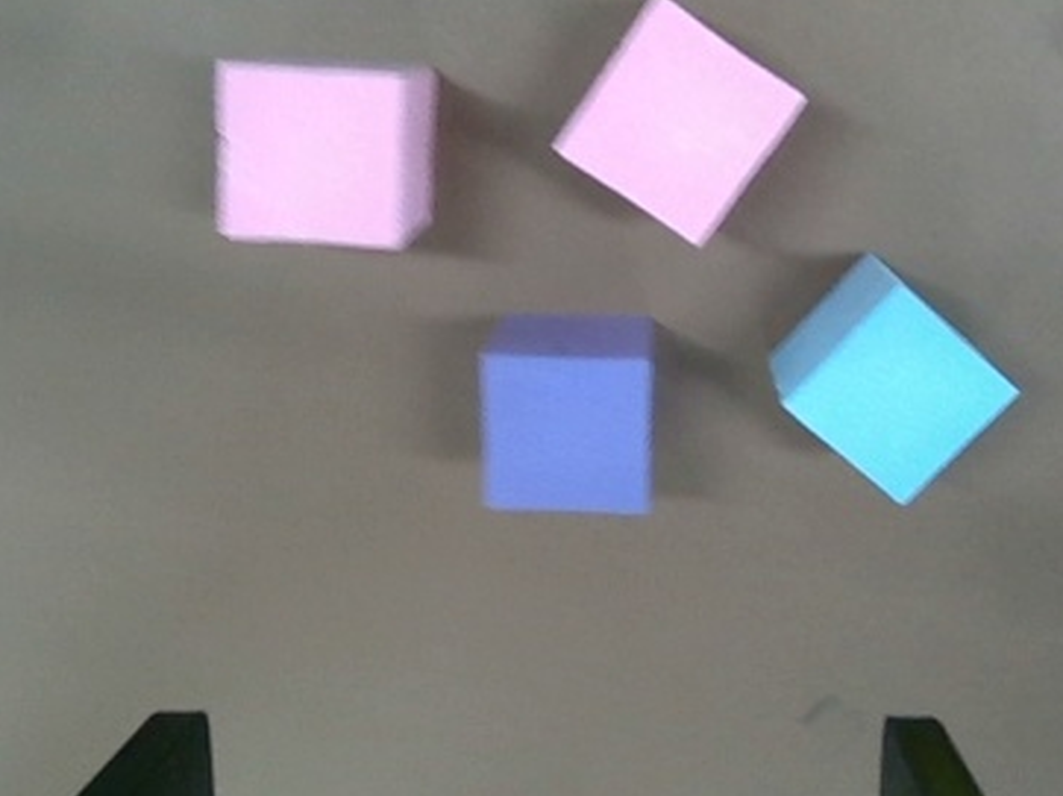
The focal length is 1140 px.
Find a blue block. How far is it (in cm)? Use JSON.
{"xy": [897, 395], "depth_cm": 40.6}
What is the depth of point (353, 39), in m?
0.44
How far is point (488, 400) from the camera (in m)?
0.41
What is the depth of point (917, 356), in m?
0.40
